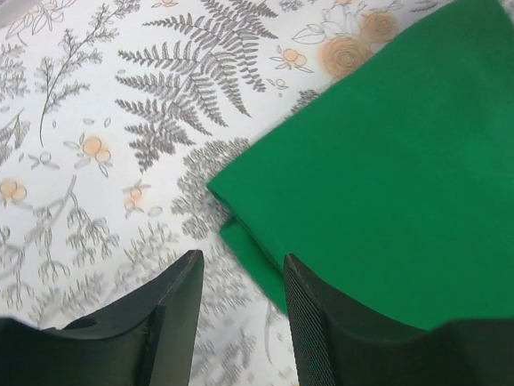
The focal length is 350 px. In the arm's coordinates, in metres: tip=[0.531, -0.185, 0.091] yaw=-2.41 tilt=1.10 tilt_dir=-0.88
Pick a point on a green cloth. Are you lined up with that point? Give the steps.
Green cloth: at (396, 184)
Spot straight below the gripper: (231, 270)
Gap right in the image ≈ 0.104 m
Gap up in the image ≈ 0.054 m
Image right, in the arm's axes = (cos(yaw), sin(yaw)) = (cos(-2.41), sin(-2.41)) = (-0.744, -0.668)
Image up, in the arm's axes = (-sin(yaw), cos(yaw)) = (0.668, -0.744)
Move = gap right × image right + gap up × image up = 0.104 × (-0.744, -0.668) + 0.054 × (0.668, -0.744) = (-0.041, -0.110) m
New position = tip + move = (0.531, -0.185) + (-0.041, -0.110) = (0.490, -0.295) m
Distance to move = √((-0.041)² + (-0.110)²) = 0.117 m
Lined up (within 0.02 m)? 0.117 ≥ 0.02, so no
